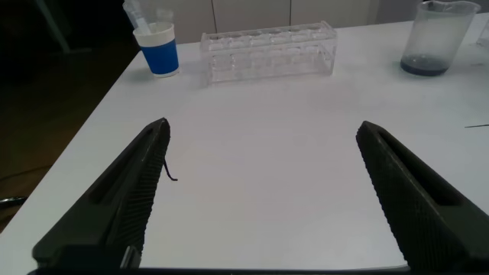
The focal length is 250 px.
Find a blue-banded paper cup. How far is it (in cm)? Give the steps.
Position in the image: (157, 43)
Edge pixels: (152, 23), (159, 76)
Size in pixels = √((159 − 152)² + (76 − 23)²) = 53 px
Actual size ≈ 10.0 cm
Distance from the camera = focal length × actual size ÷ size in pixels = 250 × 10.0 ÷ 53 = 47.2 cm
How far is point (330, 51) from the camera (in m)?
0.435
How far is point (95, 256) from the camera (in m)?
0.060
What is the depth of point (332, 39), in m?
0.422
